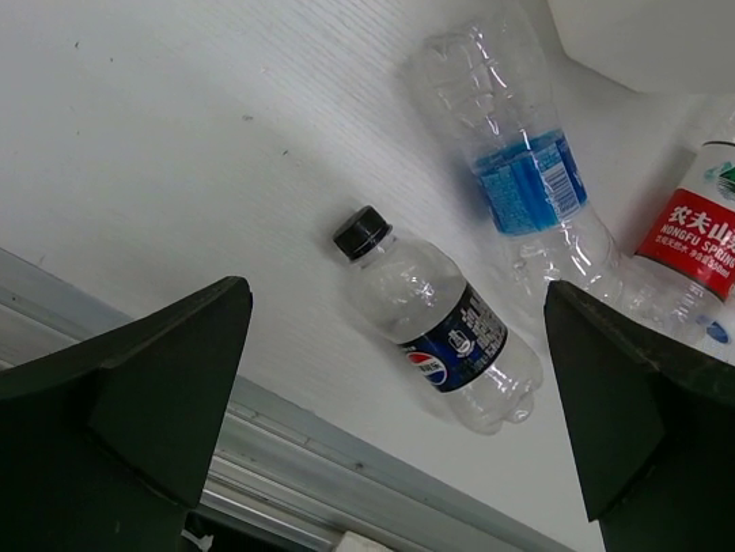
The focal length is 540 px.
Counting only the direction the gripper points, the black cap at (x=359, y=235) is ahead of the jaw tips by 103 mm.
Counting only the direction the gripper points, the bottle at (x=410, y=290) is ahead of the jaw tips by 82 mm.
The lateral correction needed for the black cap at (x=359, y=235) is to the left.
The side-to-side move that centers the gripper on the bottle at (x=410, y=290) is 3 mm to the right.
